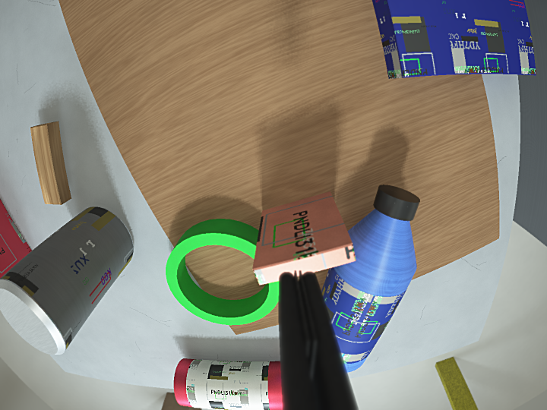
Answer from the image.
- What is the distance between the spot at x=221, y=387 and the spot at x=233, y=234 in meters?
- approximately 0.176 m
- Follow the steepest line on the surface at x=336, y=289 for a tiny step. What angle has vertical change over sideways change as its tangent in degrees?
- approximately 63°
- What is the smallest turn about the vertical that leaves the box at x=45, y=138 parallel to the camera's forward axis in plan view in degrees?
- approximately 3°
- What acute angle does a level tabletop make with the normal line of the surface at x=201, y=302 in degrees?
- approximately 0°
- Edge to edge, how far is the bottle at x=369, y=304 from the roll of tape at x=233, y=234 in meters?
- approximately 0.031 m
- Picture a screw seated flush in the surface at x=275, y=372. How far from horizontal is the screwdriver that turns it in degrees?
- approximately 2°
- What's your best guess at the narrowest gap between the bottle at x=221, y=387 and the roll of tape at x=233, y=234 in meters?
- approximately 0.072 m
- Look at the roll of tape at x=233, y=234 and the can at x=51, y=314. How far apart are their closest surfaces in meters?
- approximately 0.040 m
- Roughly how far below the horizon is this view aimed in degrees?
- approximately 67°
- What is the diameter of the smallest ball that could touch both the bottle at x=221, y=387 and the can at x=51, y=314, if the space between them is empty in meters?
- approximately 0.127 m
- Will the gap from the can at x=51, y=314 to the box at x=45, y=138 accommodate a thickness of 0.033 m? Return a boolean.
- false
